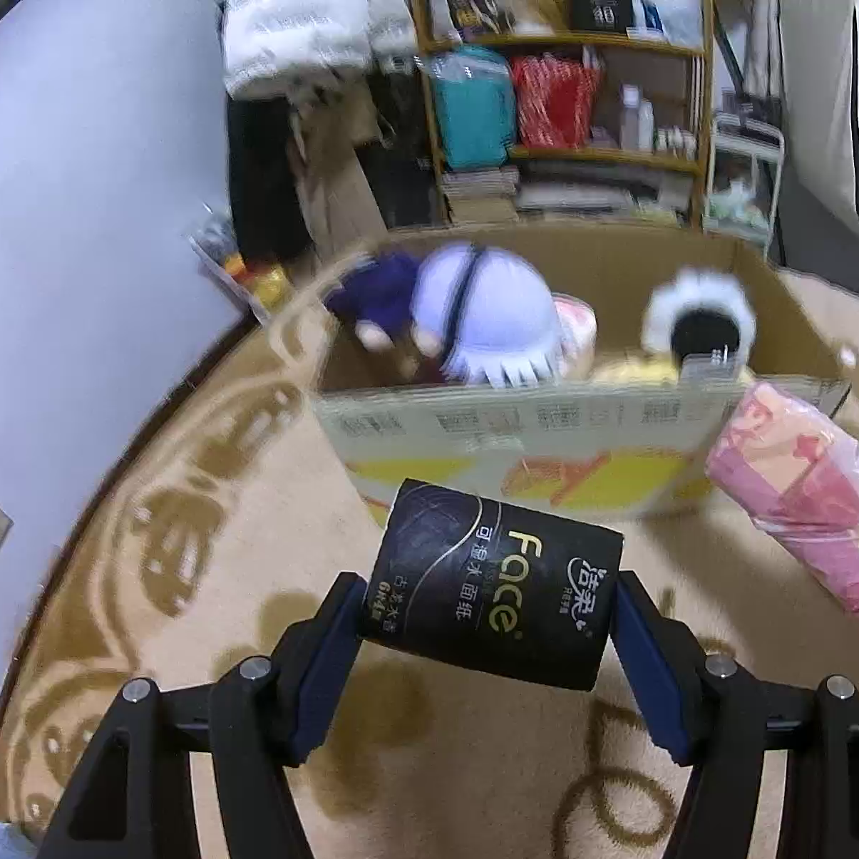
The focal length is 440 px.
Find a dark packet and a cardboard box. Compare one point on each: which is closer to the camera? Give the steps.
Dark packet: at (475, 584), depth ≈ 10.8 cm
Cardboard box: at (590, 452), depth ≈ 18.9 cm
Comparison: 10.8 < 18.9
Closer to the camera: dark packet
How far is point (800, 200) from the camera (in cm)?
91.3
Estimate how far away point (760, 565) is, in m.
0.21
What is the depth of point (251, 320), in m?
1.18
